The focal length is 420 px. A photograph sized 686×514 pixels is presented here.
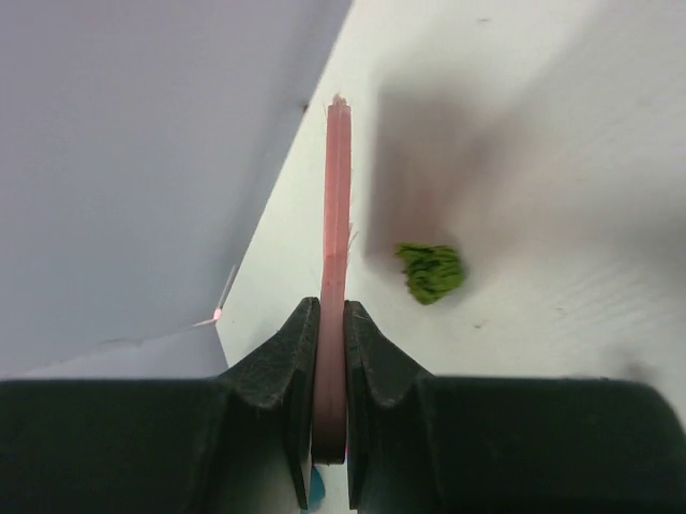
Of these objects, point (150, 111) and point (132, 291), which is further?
point (132, 291)

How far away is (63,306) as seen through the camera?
0.501 m

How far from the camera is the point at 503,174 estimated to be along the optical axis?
0.613 feet

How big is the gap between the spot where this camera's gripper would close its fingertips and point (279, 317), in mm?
319

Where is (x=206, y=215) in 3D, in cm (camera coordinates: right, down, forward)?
(-14.3, -4.2, 44.7)

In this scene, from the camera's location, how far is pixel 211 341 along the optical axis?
73.5 centimetres

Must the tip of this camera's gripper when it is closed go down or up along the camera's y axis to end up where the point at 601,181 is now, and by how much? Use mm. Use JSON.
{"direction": "up", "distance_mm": 46}

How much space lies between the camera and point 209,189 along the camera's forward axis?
404 mm

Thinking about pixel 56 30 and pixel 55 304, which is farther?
pixel 55 304

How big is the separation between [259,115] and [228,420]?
13.18 inches

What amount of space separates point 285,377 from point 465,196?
157mm

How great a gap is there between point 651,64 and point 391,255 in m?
0.162

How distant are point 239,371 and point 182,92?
0.864 ft

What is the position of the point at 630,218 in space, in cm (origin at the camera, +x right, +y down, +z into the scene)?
(10.1, -1.3, 14.5)

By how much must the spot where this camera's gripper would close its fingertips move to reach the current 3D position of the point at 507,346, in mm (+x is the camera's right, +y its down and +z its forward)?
(83, 25, 52)

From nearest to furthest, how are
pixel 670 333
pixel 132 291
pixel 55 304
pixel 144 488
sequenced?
pixel 144 488 < pixel 670 333 < pixel 55 304 < pixel 132 291

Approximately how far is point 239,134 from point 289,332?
11.10 inches

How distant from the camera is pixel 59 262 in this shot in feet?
1.358

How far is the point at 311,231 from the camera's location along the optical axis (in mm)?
358

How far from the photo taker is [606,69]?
144mm

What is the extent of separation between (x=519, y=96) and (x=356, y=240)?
0.152m

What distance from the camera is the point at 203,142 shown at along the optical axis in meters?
0.344

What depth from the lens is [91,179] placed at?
33.0 centimetres

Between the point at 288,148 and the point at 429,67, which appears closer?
the point at 429,67

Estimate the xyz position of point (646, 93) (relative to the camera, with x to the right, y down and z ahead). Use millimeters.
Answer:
(99, -52, 135)

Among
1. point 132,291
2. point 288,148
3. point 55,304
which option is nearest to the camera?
point 288,148

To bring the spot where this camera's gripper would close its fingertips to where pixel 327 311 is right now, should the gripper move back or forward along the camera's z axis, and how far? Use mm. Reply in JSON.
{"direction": "back", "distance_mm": 24}
